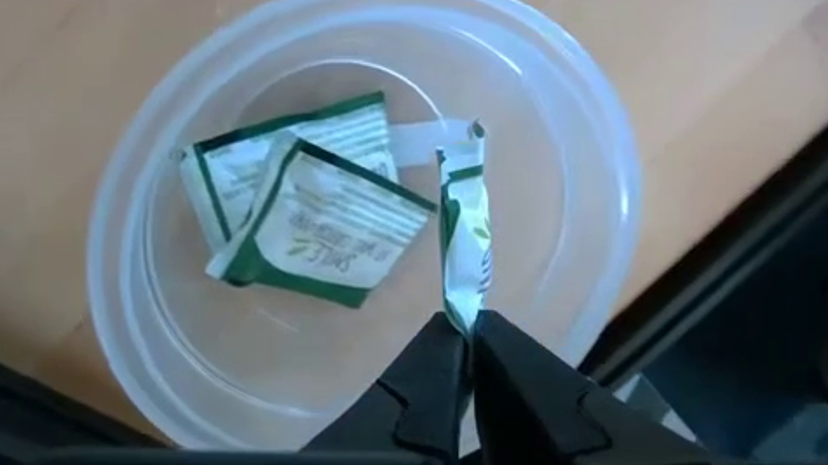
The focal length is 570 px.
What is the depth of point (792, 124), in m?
0.199
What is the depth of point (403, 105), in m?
0.148
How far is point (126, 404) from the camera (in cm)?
16.4
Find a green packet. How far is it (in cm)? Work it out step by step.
Location: (321, 241)
Endpoints: (294, 289), (359, 166)
Span in pixels = √((359 − 294)² + (289 − 166)²) = 139 px
Actual span ≈ 3.6 cm
Distance = focal length × actual span ÷ span in pixels = 570 × 3.6 ÷ 139 = 14.8 cm
